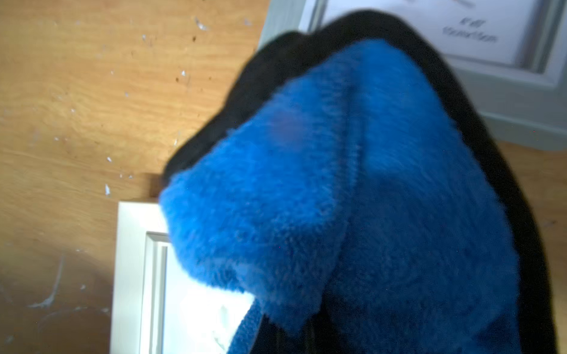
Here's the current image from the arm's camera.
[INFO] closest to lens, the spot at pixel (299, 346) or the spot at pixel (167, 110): the spot at pixel (299, 346)
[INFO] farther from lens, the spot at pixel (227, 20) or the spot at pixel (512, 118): the spot at pixel (227, 20)
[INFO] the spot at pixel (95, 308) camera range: 14.3 centimeters
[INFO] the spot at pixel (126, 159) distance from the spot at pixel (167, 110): 4.5 centimeters
